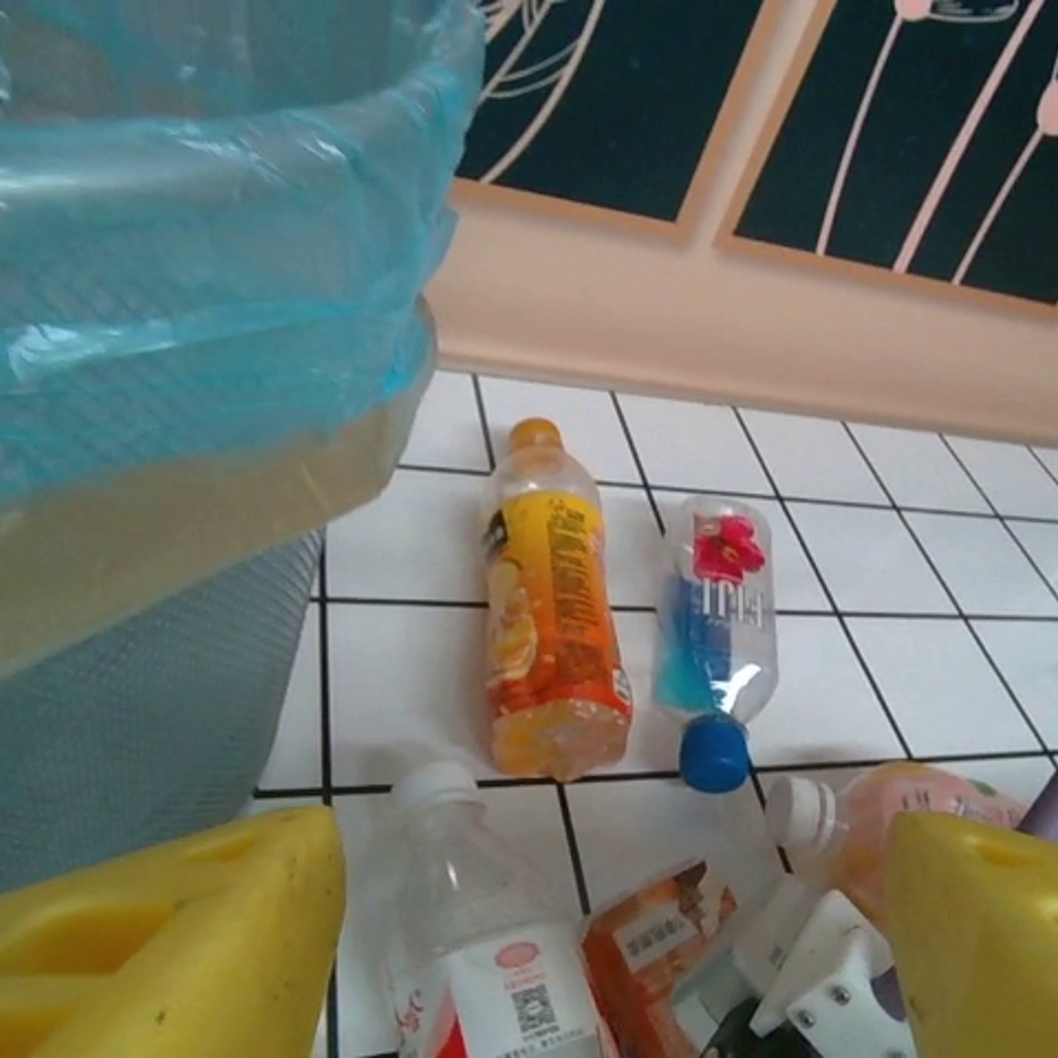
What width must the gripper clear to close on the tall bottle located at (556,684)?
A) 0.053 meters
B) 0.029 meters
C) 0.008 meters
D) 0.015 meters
A
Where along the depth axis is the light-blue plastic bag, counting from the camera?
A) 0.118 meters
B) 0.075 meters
A
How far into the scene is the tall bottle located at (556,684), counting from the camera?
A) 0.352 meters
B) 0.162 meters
A
